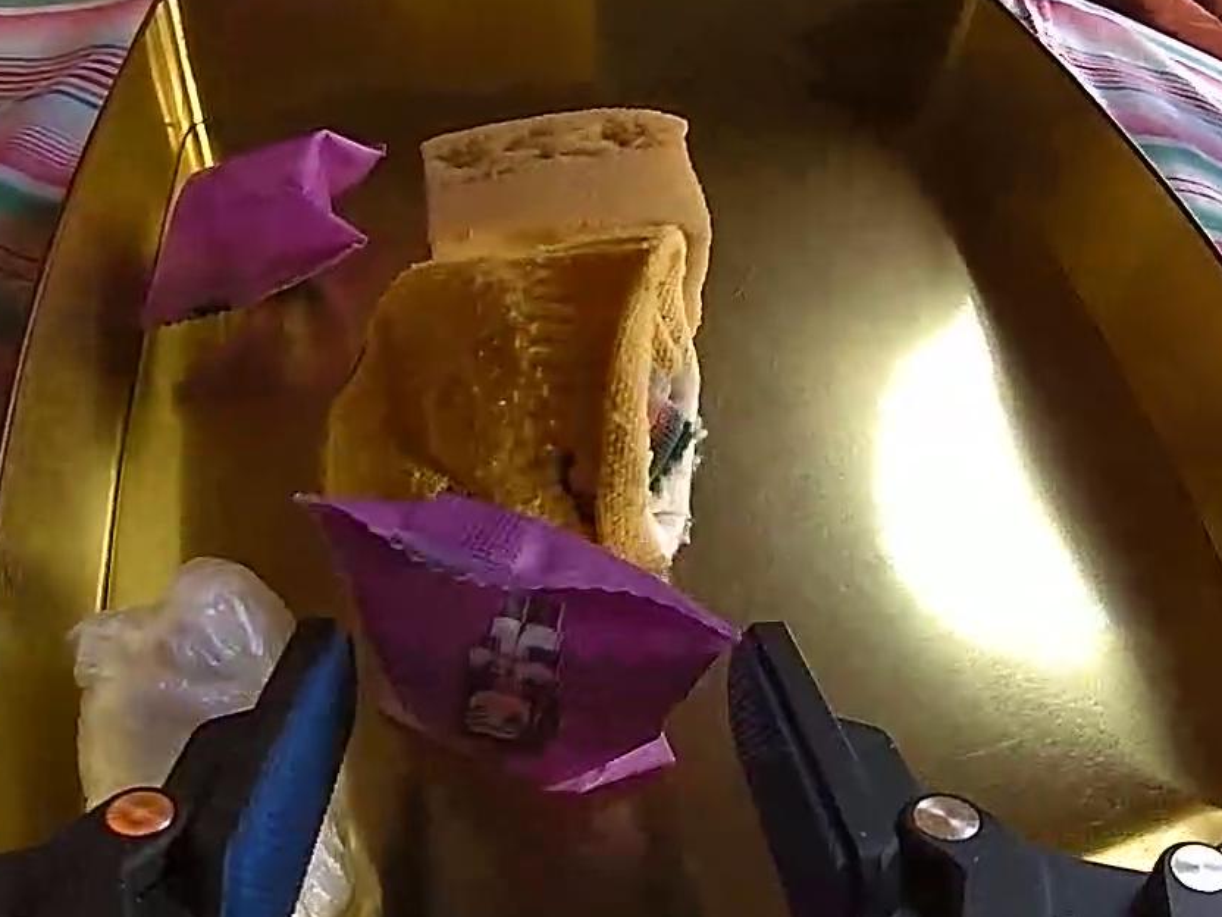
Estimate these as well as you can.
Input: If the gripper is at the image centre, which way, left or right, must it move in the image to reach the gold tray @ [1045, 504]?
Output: right
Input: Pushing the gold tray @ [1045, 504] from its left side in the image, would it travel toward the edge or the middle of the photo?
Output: the edge
